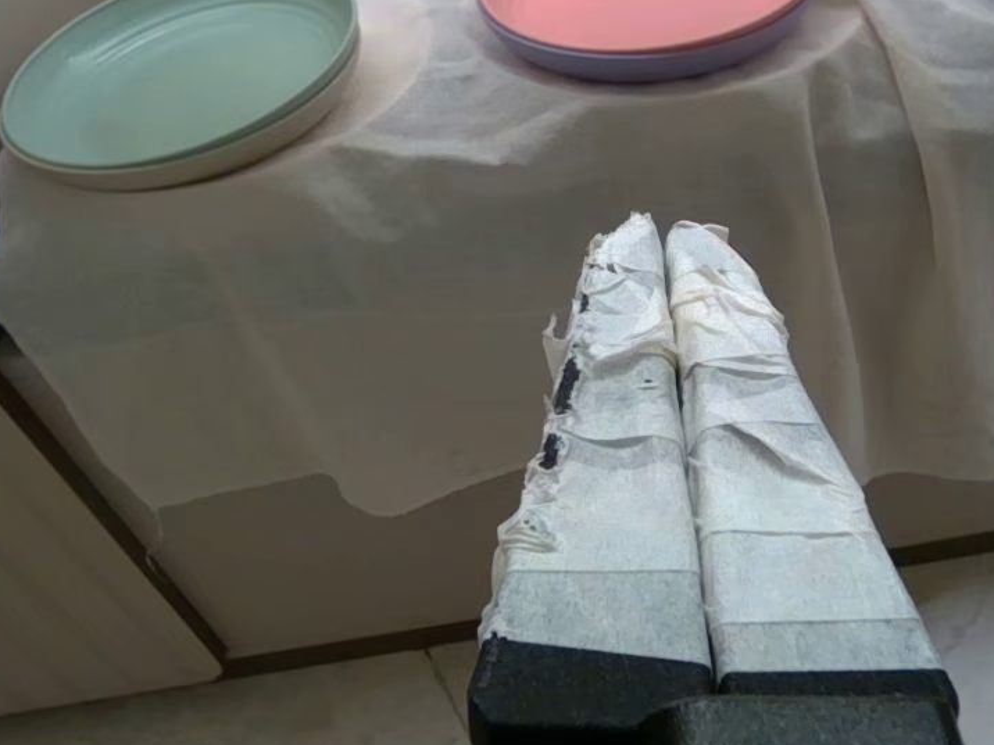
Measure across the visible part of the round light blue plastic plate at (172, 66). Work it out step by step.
True span ≈ 19.6 cm
Endpoints: (0, 124), (354, 6)
Span in the image = √((354 - 0)² + (124 - 6)²) = 373 px
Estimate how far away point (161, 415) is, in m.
0.51
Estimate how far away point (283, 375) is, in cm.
49.9
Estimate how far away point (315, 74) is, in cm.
49.2
